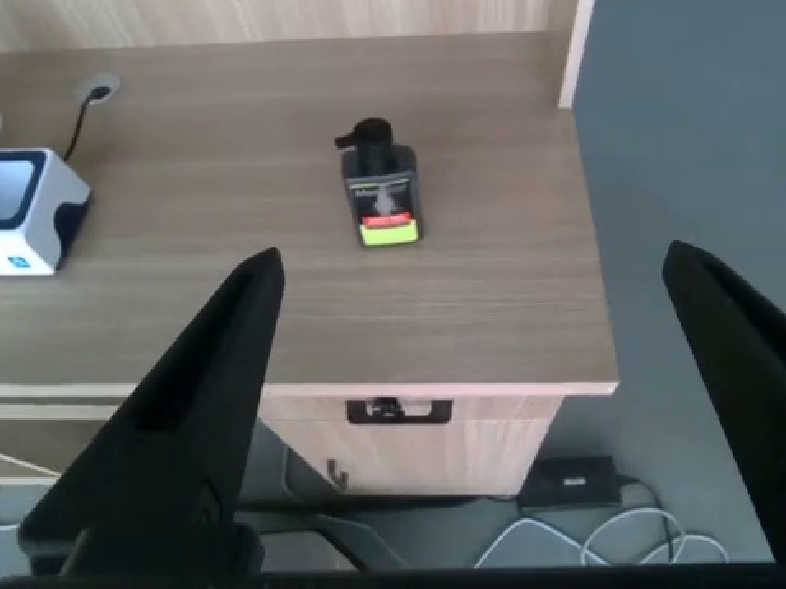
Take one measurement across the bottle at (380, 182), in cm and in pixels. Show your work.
True span ≈ 6.0 cm
Edges: (345, 190), (416, 175)
Span in pixels = √((416 - 345)² + (190 - 175)²) = 73 px
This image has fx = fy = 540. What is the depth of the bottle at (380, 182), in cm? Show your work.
Distance = focal length × true span / span in pixels = 540 × 6.0 / 73 = 44.4 cm
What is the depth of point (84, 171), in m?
0.600
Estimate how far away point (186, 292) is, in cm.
50.9
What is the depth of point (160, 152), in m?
0.610
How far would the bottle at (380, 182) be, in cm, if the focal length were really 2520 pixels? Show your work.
Distance = focal length × true span / span in pixels = 2520 × 6.0 / 73 = 207.1 cm
